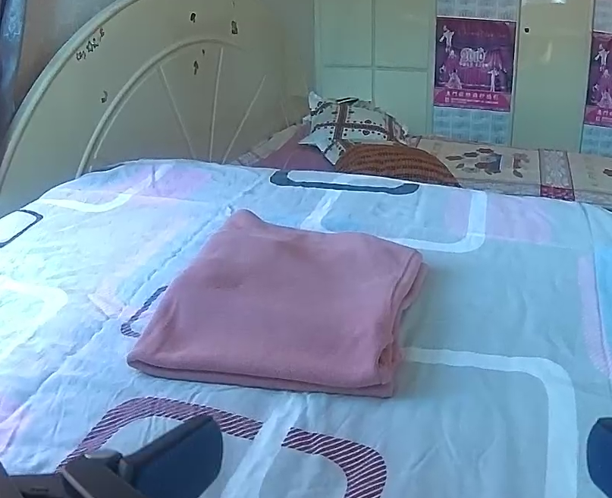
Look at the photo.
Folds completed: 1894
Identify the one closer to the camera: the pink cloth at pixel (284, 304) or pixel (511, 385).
pixel (511, 385)
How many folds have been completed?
1894 folds
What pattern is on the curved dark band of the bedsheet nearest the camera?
Diagonal stripes
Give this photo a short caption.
Folded cloth on a bed
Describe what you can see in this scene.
A folded pink cloth lies on a bed covered with a pale sheet printed with rounded outlines. Behind it are a curved cream bed frame, some patterned fabrics and a wall with pink posters. Dark gripper parts show at the bottom corners of the view.
